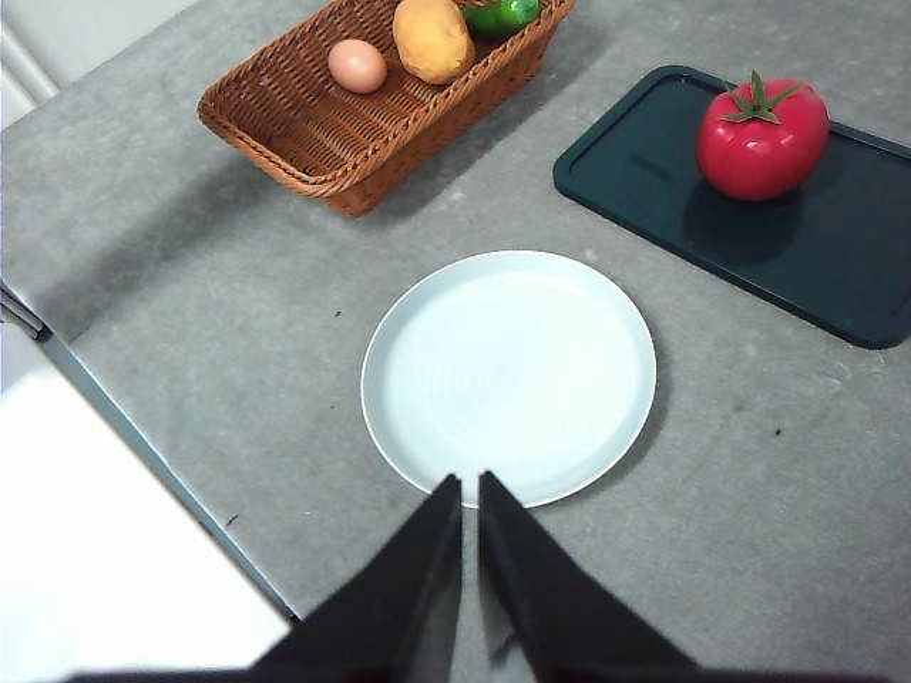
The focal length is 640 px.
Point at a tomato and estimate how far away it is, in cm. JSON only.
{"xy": [762, 135], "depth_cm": 40.2}
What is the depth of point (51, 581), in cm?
40.1
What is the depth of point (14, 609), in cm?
39.5
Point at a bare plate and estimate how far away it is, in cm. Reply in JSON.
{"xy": [507, 373], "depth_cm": 41.7}
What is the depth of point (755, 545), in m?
0.339
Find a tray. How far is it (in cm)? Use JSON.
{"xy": [799, 229], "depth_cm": 43.2}
